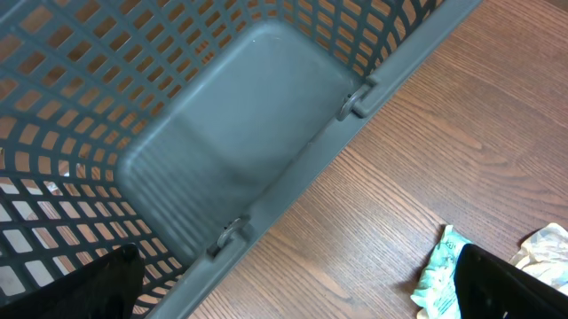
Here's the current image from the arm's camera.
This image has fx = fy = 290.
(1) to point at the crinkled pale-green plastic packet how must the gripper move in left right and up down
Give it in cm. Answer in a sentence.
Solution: Aligning the claw with the crinkled pale-green plastic packet in the gripper's own frame takes 18.1 cm to the right and 22.8 cm down.
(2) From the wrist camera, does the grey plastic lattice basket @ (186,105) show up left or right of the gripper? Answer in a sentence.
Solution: Compared with the jaws, the grey plastic lattice basket is off to the left.
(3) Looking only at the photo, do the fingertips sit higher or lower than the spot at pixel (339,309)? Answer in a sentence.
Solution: In the photo, the fingertips appear higher than the spot at pixel (339,309).
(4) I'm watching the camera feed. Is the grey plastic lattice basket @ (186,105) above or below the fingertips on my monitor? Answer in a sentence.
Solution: The grey plastic lattice basket @ (186,105) appears above the fingertips in the shot.
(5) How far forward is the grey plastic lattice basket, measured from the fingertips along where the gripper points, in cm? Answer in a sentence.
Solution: Along the gripper's pointing direction, the grey plastic lattice basket lies ahead of the fingertips by 37.1 cm.
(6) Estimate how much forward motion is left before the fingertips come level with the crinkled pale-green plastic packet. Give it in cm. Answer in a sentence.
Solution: The remaining forward travel before the fingers are even with the crinkled pale-green plastic packet is 16.6 cm.
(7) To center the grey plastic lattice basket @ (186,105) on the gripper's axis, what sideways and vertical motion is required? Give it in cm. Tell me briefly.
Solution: You'd move 15.5 cm to the left and 4.8 cm down.
